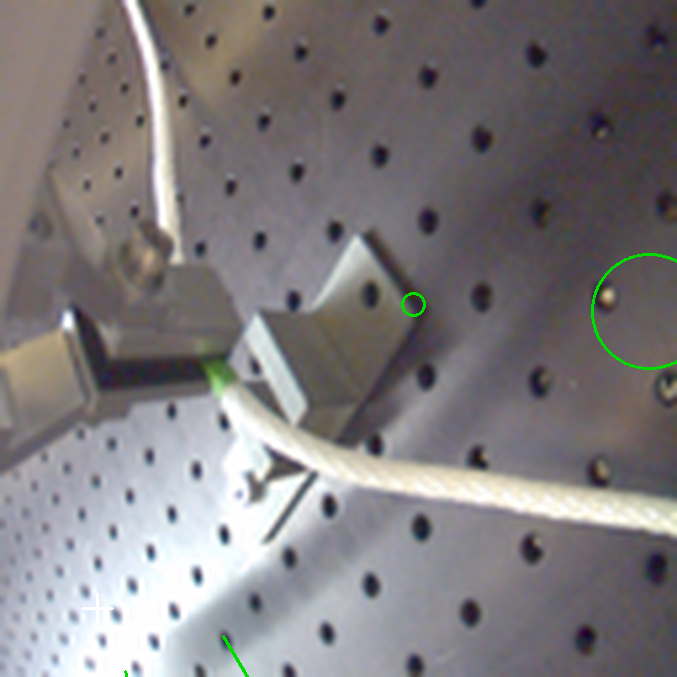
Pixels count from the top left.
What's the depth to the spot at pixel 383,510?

Looks like 169 mm.

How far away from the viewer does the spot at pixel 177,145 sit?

Somewhere near 236 mm.

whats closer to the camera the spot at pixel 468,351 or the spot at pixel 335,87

Pretty sure it's the spot at pixel 468,351.

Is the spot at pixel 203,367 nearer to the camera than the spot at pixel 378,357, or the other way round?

The spot at pixel 203,367 is closer to the camera.

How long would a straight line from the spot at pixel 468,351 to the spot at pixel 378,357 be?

roughly 28 mm

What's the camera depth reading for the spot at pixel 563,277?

137 mm or so.

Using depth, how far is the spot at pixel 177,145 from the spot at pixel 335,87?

roughly 88 mm

